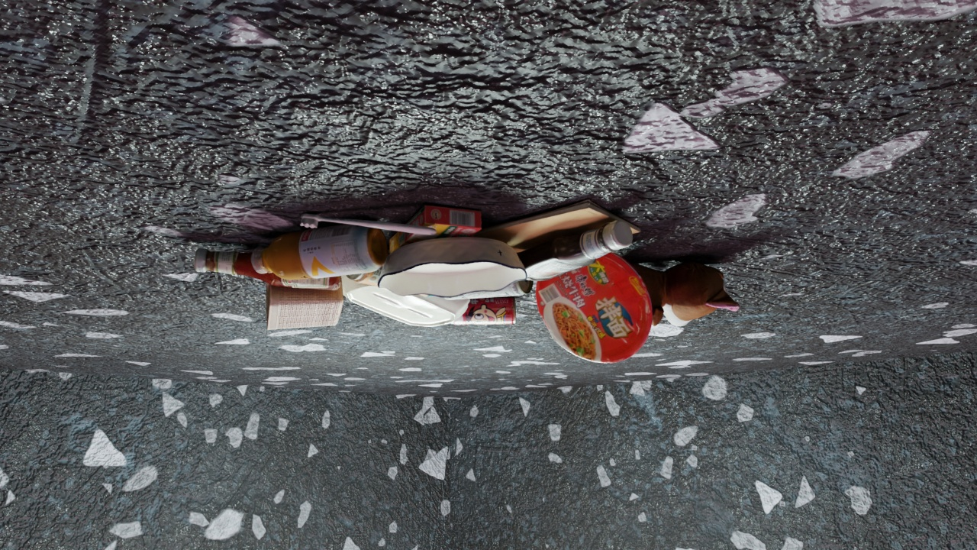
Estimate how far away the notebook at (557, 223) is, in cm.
97.4
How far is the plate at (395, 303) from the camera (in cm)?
121.9
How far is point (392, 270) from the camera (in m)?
1.029
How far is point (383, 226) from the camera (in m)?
0.865
